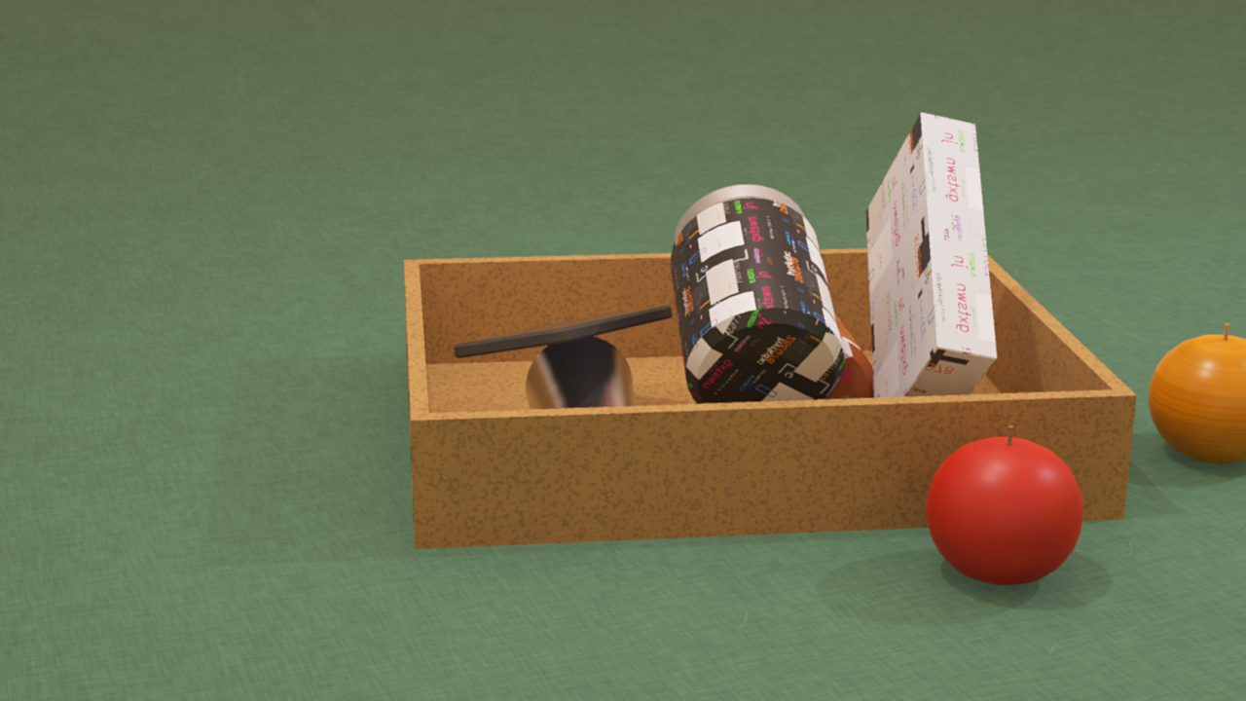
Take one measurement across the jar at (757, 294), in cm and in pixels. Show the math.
Actual size ≈ 8.7 cm
Edge pixels: (675, 306), (828, 285)
Size in pixels = √((828 − 675)² + (306 − 285)²) = 154 px
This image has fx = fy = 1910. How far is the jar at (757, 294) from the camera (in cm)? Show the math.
Distance from the camera = focal length × actual size ÷ size in pixels = 1910 × 8.7 ÷ 154 = 107.9 cm
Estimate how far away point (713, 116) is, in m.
2.087
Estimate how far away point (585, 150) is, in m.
1.929
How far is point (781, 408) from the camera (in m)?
1.038
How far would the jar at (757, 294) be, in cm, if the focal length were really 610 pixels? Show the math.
Distance from the camera = focal length × actual size ÷ size in pixels = 610 × 8.7 ÷ 154 = 34.5 cm
